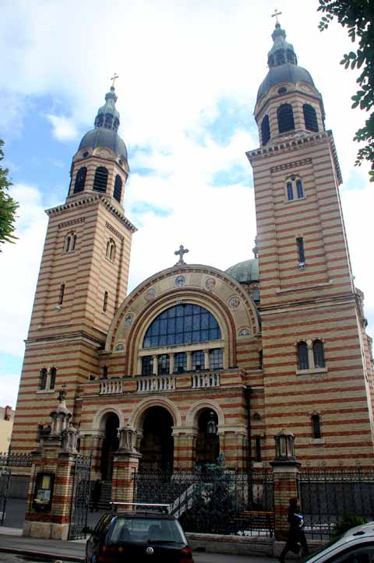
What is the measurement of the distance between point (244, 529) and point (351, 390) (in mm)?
9874

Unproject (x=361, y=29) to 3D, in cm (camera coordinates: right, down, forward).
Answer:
(329, -477, 868)

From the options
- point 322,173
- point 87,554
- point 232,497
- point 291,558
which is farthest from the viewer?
point 322,173

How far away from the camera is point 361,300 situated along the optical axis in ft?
108

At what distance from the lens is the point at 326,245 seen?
2506 cm

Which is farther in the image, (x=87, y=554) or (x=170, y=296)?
(x=170, y=296)

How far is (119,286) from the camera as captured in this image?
34.5m

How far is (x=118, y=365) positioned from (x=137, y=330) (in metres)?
2.60

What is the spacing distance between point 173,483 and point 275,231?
626 inches

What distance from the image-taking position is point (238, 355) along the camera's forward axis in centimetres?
2698

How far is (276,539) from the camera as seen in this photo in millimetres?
12750

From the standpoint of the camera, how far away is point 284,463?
13359mm

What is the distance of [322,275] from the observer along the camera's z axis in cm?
2466

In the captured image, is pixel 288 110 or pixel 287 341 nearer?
pixel 287 341

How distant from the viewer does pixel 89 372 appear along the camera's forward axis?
29547 millimetres

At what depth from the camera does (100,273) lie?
3262cm

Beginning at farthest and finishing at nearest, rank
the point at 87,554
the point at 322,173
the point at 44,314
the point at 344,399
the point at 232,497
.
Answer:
the point at 44,314 → the point at 322,173 → the point at 344,399 → the point at 232,497 → the point at 87,554

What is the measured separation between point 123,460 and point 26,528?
365 cm

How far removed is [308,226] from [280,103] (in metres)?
9.51

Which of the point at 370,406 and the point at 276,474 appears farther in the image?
the point at 370,406

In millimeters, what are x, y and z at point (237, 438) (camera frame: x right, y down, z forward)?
(2469, 7696, 22594)

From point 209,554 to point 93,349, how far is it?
751 inches

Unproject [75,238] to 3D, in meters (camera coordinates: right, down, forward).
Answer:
(-8.11, -3.13, 33.59)
